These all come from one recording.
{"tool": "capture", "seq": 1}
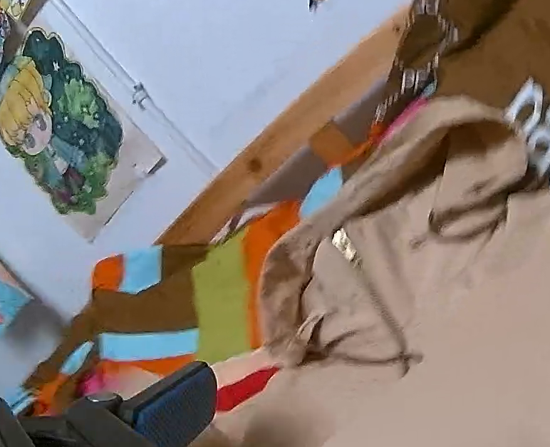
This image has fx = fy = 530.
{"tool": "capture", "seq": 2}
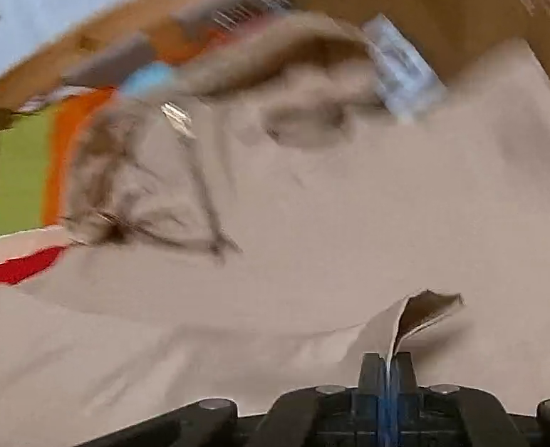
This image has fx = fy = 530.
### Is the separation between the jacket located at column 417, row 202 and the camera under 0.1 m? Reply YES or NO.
NO

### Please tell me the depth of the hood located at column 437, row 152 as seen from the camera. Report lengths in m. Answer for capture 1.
0.455 m

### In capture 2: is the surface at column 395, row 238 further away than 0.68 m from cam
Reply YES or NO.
NO

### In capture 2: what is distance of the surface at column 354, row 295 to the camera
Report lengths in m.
0.288 m

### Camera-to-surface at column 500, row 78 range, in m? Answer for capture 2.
0.344 m

